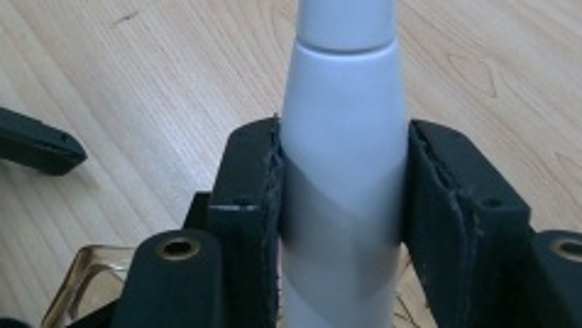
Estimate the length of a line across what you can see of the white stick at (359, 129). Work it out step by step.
Actual size ~ 2.1 cm
Opposite edges: (282, 129), (404, 129)
Size in the image = 404 - 282 = 122 px
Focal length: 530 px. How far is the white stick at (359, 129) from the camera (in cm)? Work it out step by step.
Depth = focal length * actual size / size in the image = 530 * 2.1 / 122 = 9.1 cm
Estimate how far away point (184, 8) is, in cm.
27.4
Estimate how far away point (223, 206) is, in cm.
7.6
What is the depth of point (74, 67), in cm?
25.4
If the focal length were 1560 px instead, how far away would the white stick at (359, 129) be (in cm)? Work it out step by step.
Depth = focal length * actual size / size in the image = 1560 * 2.1 / 122 = 26.9 cm
